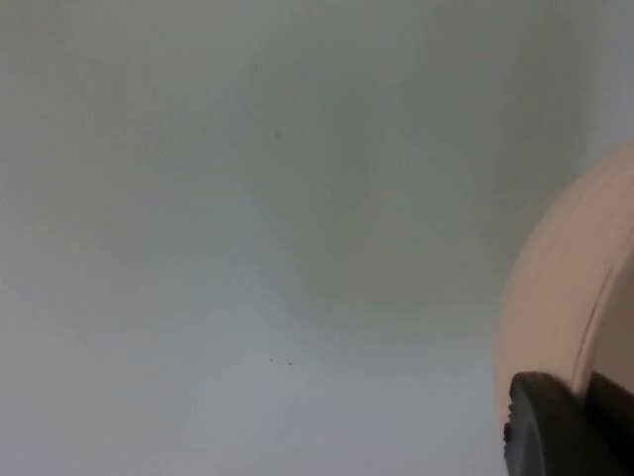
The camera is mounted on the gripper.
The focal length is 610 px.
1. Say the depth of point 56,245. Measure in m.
I'd say 0.217m.
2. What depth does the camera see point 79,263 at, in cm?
Around 21.9cm.
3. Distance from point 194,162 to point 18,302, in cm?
Looks like 7.9cm.
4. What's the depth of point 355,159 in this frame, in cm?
Approximately 24.4cm.
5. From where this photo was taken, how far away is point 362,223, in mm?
Maybe 248mm.
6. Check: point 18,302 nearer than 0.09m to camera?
no
